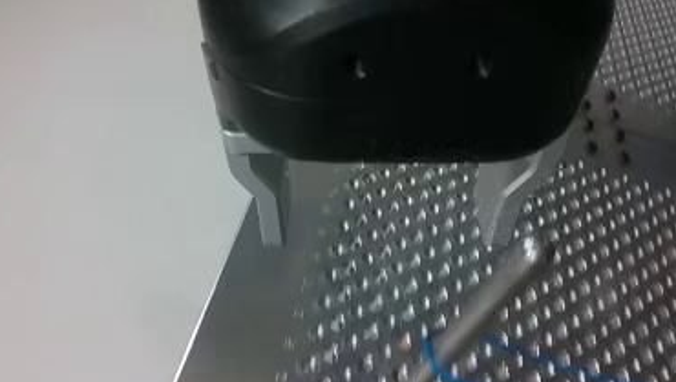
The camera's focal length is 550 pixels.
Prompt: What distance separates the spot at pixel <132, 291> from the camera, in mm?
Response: 305 mm, roughly.

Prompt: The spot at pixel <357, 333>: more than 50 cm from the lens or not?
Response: nope

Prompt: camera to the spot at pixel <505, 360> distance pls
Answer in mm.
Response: Roughly 328 mm.

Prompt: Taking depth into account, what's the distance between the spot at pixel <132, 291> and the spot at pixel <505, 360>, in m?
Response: About 0.218 m, straight-line.

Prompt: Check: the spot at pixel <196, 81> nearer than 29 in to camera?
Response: yep

